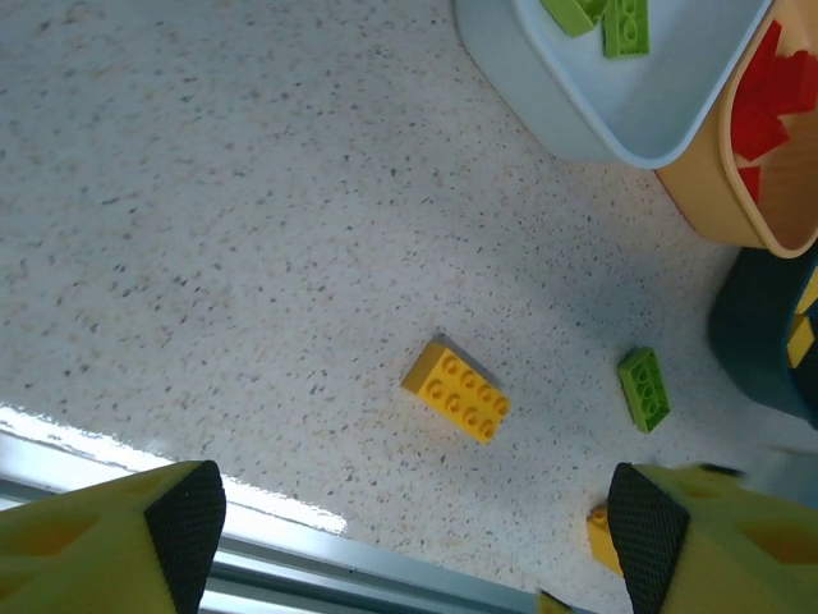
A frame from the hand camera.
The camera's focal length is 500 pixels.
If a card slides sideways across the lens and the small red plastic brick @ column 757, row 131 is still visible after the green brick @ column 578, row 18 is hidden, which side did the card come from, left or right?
Left.
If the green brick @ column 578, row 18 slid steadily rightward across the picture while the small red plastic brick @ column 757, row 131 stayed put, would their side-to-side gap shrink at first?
Yes.
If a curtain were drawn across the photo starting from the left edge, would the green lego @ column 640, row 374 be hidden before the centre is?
No.
